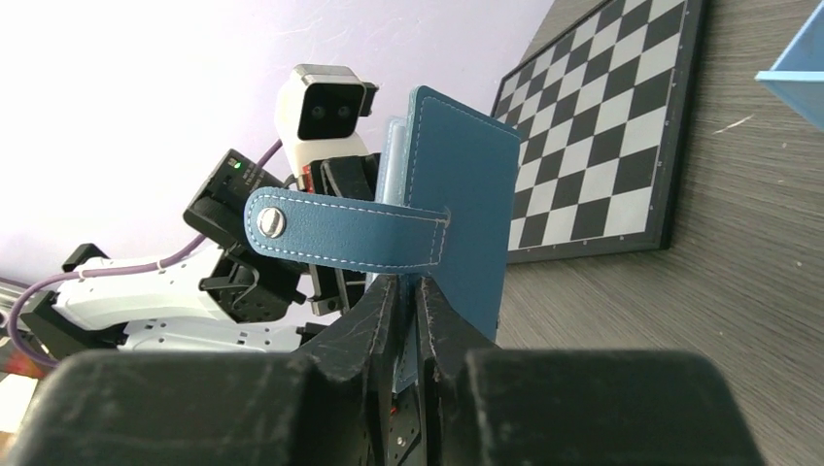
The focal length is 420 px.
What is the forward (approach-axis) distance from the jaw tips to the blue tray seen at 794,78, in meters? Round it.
About 0.09 meters.
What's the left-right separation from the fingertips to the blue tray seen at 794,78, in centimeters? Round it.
It's 17 centimeters right.
